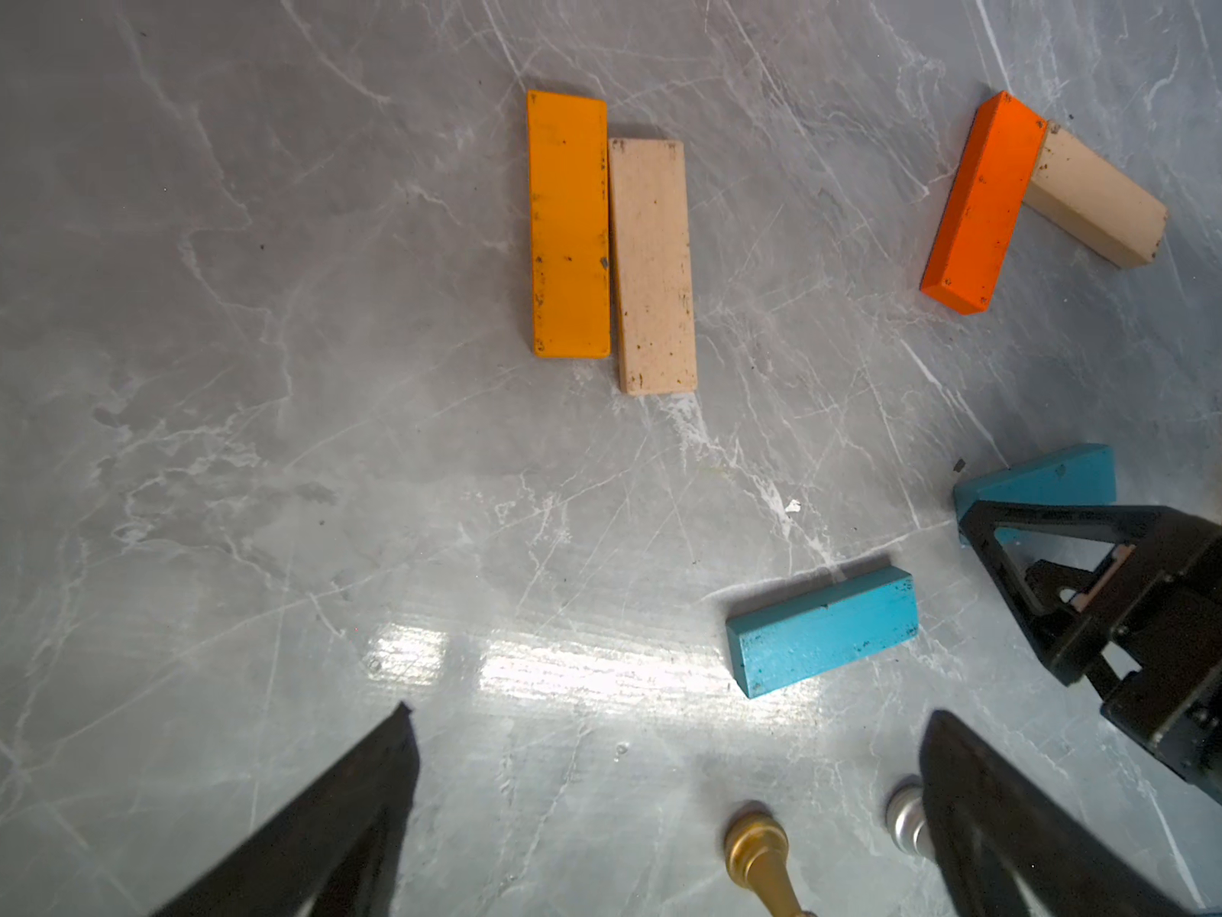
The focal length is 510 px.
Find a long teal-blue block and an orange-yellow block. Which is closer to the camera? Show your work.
Long teal-blue block: pixel (845, 622), depth ≈ 23.2 cm
Orange-yellow block: pixel (564, 119), depth ≈ 18.5 cm
Depths: 18.5 < 23.2
Answer: orange-yellow block
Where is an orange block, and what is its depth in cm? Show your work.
Location: (1007, 135)
Opposite edges: (951, 192), (1018, 214)
Size in pixels = √((1018 − 951)² + (214 − 192)²) = 71 px
Real size ≈ 3.3 cm
Distance = focal length × real size / size in pixels = 510 × 3.3 / 71 = 23.7 cm
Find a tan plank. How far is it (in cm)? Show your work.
Location: (646, 163)
Opposite edges: (614, 268), (689, 263)
Size in pixels = √((689 − 614)² + (268 − 263)²) = 75 px
Real size ≈ 2.9 cm
Distance = focal length × real size / size in pixels = 510 × 2.9 / 75 = 19.7 cm
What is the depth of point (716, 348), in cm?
22.1
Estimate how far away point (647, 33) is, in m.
0.204
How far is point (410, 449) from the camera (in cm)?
19.2
